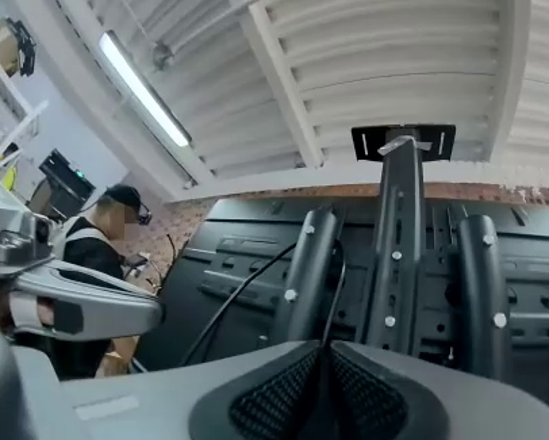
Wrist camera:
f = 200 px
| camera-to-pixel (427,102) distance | 1095 millimeters. |
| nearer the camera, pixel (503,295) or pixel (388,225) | Pixel (503,295). |
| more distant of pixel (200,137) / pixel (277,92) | Pixel (200,137). |
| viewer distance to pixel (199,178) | 2713 millimeters. |
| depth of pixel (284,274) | 296 millimeters. |
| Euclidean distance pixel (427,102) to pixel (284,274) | 1602 millimeters. |
